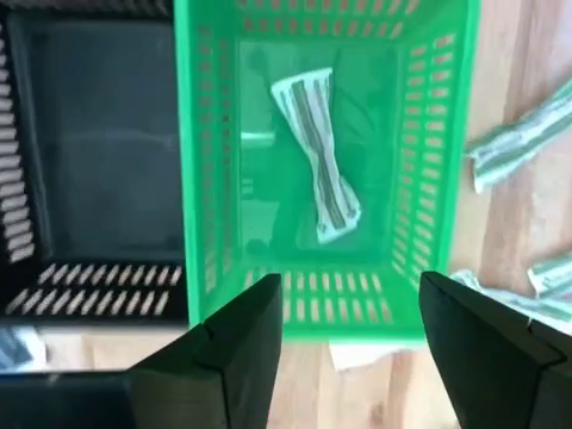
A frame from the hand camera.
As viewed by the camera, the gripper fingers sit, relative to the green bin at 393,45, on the left.
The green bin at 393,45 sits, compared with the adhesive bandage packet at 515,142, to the left in the photo.
